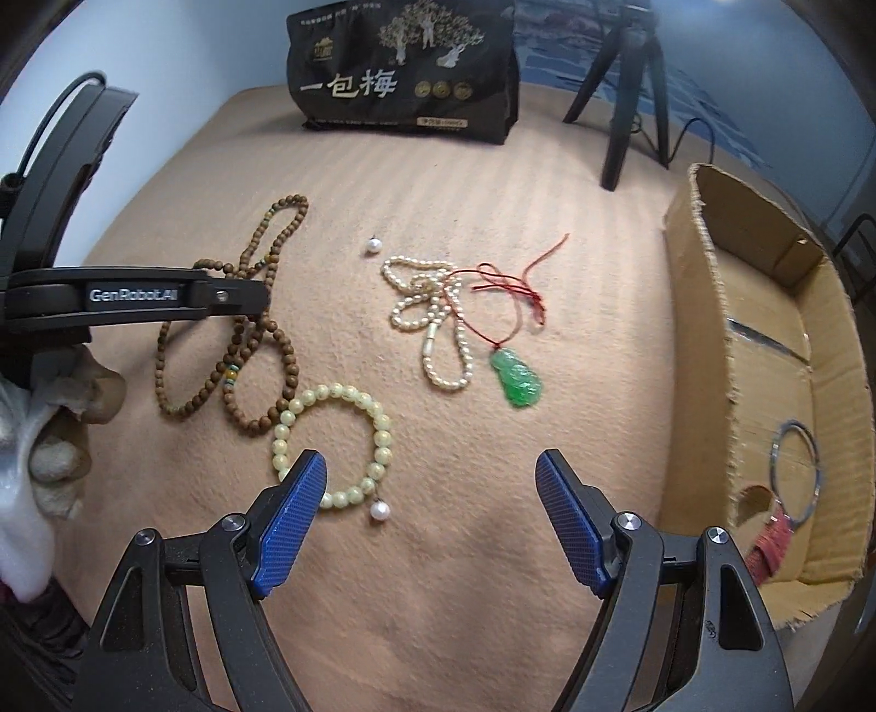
Of the open cardboard box and the loose pearl earring, the more distant from the viewpoint is the loose pearl earring.
The overall length of the green jade pendant works out to 32 mm.
In reality, the green jade pendant is 17 mm wide.
Relative to the camera, the green jade pendant sits at a depth of 157 mm.
